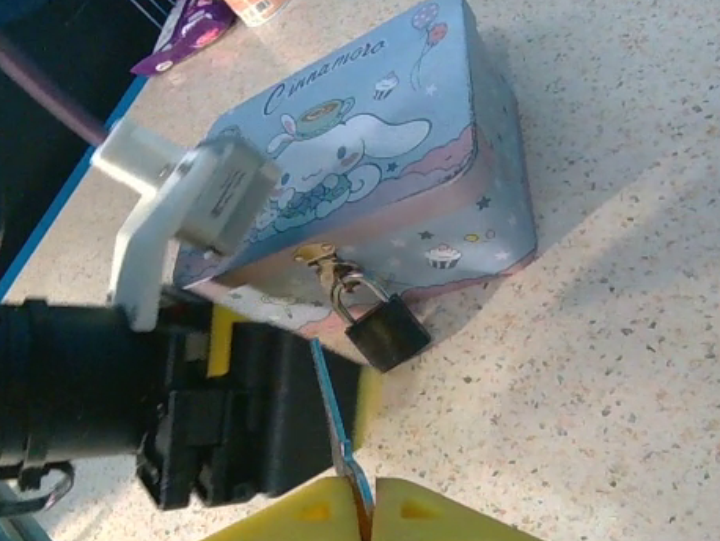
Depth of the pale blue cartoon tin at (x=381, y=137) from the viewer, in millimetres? Depth: 257 mm.
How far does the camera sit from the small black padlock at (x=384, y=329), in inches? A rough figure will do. Around 10 in.
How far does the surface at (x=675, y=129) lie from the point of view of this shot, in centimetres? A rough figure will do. Estimated at 28 cm.
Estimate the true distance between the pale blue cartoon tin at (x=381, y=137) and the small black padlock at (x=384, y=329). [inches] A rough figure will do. Estimated: 3 in.
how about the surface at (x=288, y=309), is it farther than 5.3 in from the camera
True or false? true
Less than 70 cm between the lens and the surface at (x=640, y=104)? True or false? true
